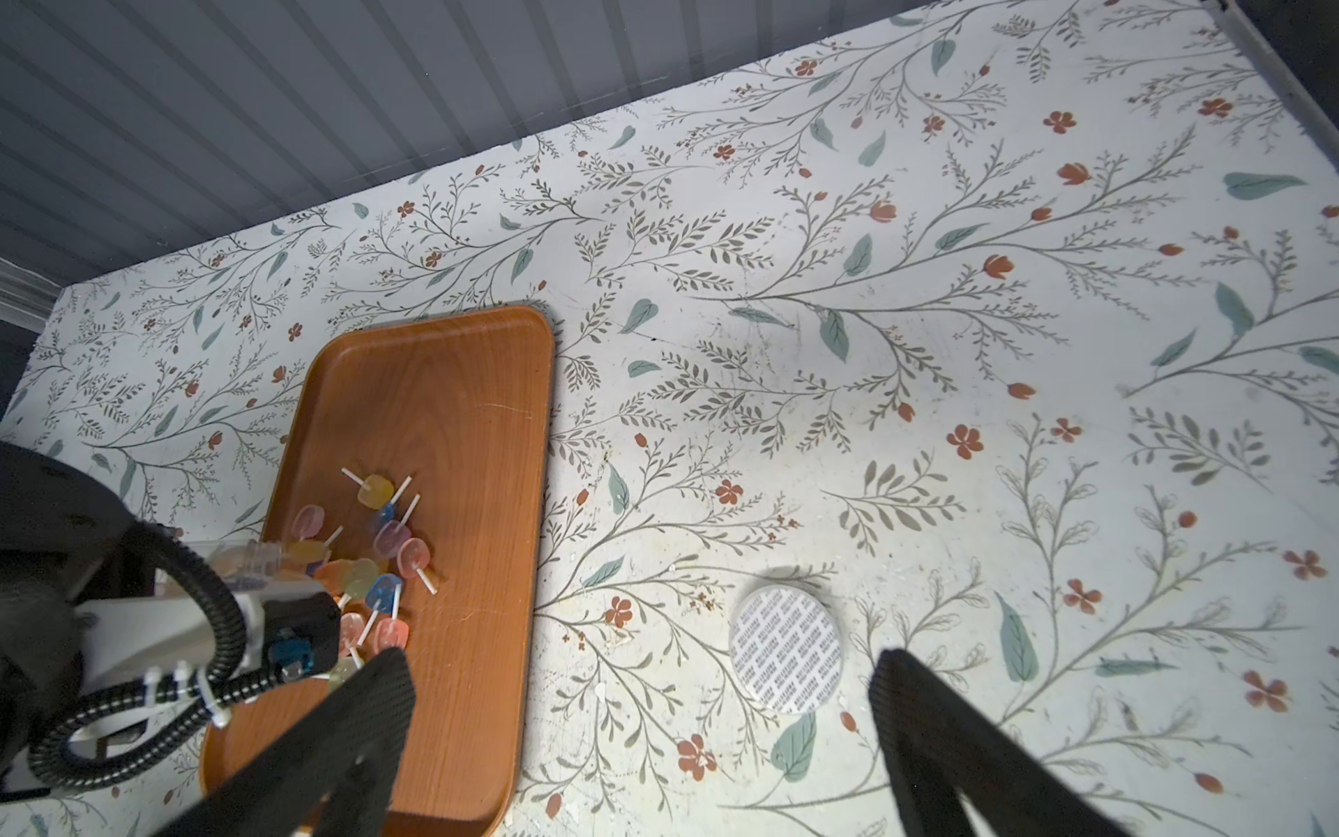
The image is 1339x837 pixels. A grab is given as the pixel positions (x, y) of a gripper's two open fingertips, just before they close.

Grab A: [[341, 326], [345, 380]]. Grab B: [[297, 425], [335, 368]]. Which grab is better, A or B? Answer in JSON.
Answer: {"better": "A", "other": "slips"}

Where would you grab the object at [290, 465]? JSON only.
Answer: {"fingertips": [[396, 367], [421, 302]]}

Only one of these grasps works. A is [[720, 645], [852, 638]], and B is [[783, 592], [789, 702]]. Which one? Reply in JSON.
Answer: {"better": "A", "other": "too_narrow"}

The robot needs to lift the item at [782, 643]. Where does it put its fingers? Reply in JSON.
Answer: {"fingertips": [[711, 629], [866, 663]]}

